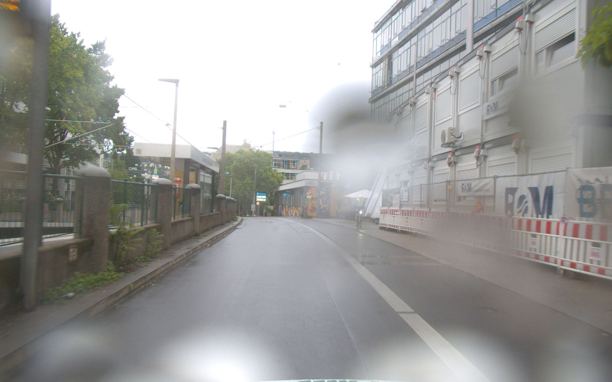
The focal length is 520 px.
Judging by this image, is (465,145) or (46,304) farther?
(465,145)

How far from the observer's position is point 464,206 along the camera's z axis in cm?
1562

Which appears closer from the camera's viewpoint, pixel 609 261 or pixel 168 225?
pixel 609 261

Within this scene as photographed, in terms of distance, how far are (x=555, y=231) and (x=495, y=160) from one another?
3.92 m

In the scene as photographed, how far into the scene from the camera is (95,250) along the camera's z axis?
25.4 feet

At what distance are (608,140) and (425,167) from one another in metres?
10.7

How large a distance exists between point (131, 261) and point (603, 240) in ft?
27.7

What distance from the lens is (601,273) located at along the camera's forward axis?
30.8 ft

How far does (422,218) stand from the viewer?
20.4 metres

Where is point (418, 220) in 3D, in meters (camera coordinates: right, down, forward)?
(4.53, 1.14, 20.86)

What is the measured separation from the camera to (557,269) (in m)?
10.3

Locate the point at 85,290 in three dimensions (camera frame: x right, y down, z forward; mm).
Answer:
(-2909, 1251, 6898)

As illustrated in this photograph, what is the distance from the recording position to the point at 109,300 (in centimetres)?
663

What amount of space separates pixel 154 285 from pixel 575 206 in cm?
792

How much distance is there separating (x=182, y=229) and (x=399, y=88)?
35.2 metres

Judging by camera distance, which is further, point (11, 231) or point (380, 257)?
point (380, 257)

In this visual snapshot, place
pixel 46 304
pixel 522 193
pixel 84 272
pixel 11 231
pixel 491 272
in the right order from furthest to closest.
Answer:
pixel 522 193 → pixel 491 272 → pixel 84 272 → pixel 46 304 → pixel 11 231

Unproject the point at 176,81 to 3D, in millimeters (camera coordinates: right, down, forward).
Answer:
(-3693, -2975, 14808)

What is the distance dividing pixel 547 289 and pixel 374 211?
123 ft

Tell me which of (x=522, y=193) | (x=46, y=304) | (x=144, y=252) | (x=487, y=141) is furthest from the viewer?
(x=487, y=141)

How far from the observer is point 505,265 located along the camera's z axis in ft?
36.0

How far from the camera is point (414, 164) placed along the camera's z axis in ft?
72.9

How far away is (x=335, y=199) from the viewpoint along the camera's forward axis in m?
66.8
